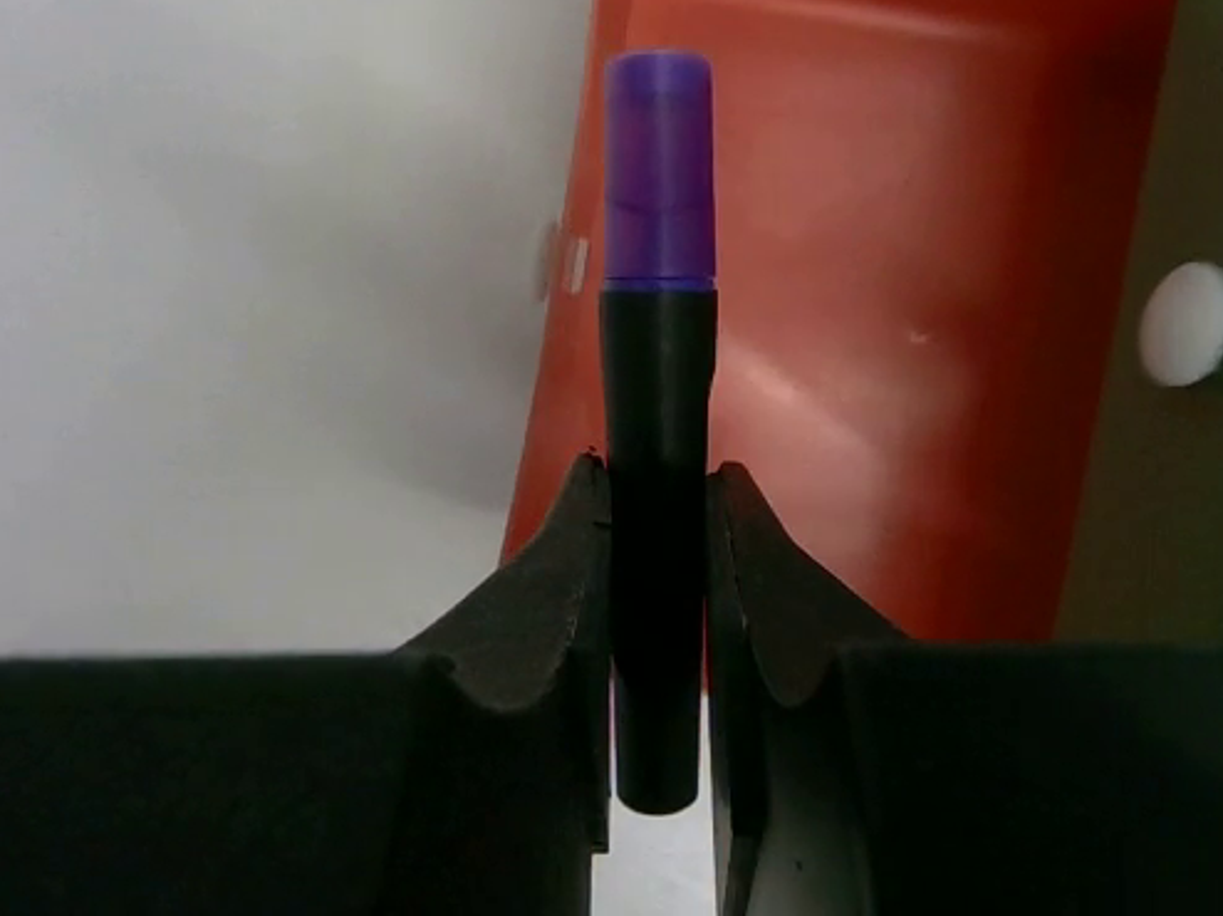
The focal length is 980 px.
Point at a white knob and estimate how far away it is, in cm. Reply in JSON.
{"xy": [1194, 308], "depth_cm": 16.4}
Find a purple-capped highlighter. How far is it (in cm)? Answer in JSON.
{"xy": [654, 303], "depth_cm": 11.7}
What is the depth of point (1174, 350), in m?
0.167
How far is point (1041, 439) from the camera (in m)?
0.276
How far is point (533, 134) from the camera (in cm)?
34.2
